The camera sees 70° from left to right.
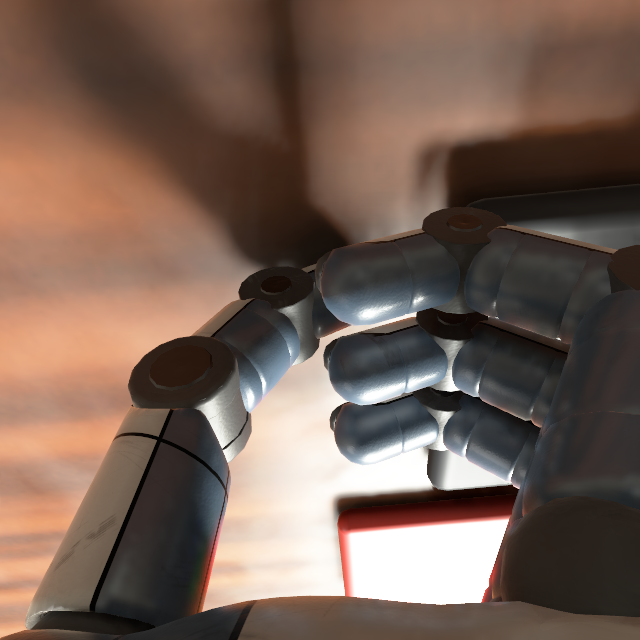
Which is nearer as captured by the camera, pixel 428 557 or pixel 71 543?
pixel 71 543

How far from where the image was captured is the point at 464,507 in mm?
213

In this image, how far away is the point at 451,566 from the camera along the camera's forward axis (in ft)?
0.785

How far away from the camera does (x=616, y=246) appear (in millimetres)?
117

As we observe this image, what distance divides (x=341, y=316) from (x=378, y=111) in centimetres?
5.5

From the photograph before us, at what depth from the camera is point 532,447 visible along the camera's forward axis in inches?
3.98

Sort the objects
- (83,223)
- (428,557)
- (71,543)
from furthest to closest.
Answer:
(428,557) > (83,223) > (71,543)

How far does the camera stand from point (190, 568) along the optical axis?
0.066m

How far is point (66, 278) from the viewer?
0.434 ft

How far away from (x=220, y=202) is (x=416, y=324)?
0.061 metres

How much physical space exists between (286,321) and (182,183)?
4.6cm

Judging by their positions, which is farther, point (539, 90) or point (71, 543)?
point (539, 90)

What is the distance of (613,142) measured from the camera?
11.6cm

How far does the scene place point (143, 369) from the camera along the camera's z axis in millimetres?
92

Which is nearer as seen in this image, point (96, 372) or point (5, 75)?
point (5, 75)

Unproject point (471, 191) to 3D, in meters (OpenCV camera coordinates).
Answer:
(0.041, -0.035, 0.122)

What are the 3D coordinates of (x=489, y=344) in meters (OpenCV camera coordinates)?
(0.035, 0.005, 0.095)

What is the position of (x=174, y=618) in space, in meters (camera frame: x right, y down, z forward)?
(-0.020, 0.040, 0.061)

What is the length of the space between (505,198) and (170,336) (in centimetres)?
10.8

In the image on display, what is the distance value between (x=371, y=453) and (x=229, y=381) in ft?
0.138

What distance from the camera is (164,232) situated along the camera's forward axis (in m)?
0.125

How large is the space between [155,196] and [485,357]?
9.1cm

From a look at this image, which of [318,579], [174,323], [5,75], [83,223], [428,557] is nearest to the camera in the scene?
[5,75]
